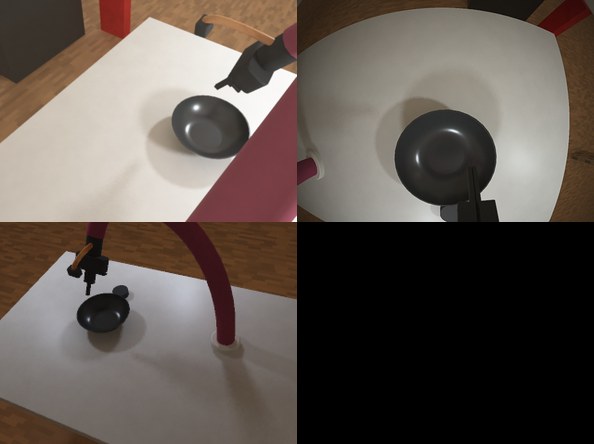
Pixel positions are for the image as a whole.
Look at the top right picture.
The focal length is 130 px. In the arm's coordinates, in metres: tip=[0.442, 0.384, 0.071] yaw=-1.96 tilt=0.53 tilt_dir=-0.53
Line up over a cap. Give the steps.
Cap: at (449, 213)
Where the gripper would land: (457, 145)
Offset right in the image: about -0.018 m
Offset up in the image: about -0.158 m
Image right, in the arm's axes = (cos(yaw), sin(yaw)) = (cos(-1.96), sin(-1.96)) = (-0.379, -0.925)
Image up, in the arm's axes = (-sin(yaw), cos(yaw)) = (0.925, -0.379)
Move = offset right * image right + offset up * image up = -0.018 * (-0.379, -0.925) + (-0.158) * (0.925, -0.379) = (-0.139, 0.077) m
Target = tip + move = (0.442, 0.384) + (-0.139, 0.077) = (0.303, 0.461) m
Length of the move = sqrt((-0.139)^2 + 0.077^2) = 0.159 m
Already lined up (within 0.02 m)? 0.159 >= 0.02, so no
